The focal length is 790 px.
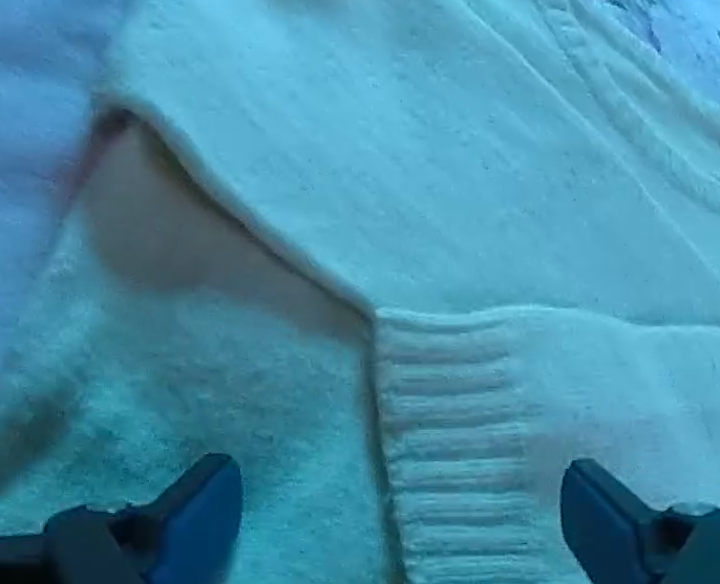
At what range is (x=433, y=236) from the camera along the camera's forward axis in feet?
0.681

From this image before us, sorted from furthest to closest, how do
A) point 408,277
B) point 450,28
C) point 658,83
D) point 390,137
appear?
1. point 658,83
2. point 450,28
3. point 390,137
4. point 408,277

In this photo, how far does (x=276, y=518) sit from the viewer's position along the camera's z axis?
15.8 cm

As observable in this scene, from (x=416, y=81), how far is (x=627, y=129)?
9.4cm

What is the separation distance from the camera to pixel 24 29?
7.36 inches

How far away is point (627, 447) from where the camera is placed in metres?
0.205

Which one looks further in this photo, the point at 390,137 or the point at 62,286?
the point at 390,137

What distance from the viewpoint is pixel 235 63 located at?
19.6 centimetres

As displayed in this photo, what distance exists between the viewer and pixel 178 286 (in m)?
0.168

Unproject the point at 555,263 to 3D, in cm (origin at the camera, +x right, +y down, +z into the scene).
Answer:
(5.7, -0.8, 22.6)

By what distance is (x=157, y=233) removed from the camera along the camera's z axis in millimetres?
170

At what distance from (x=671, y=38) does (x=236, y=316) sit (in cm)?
27.6

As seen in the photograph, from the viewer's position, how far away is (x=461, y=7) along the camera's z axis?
254 mm

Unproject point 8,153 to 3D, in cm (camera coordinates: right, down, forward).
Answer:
(-8.4, -3.3, 17.1)

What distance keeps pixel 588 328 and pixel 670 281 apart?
5.6cm

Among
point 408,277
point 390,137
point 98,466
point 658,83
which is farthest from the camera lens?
point 658,83

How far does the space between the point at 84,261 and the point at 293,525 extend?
0.233 feet

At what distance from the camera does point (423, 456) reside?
0.577 ft

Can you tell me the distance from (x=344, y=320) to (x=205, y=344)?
0.114 ft

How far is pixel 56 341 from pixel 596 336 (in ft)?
0.474

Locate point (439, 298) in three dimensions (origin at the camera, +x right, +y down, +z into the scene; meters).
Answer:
(0.020, 0.002, 0.198)

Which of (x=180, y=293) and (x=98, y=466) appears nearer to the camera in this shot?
(x=98, y=466)
